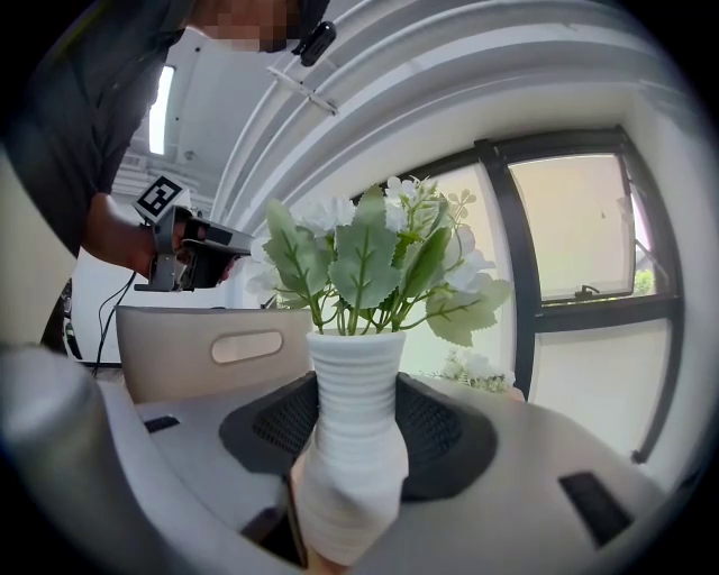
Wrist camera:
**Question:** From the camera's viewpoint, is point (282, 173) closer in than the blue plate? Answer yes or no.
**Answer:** Not found

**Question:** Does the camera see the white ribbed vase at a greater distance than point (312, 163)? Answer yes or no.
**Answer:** No

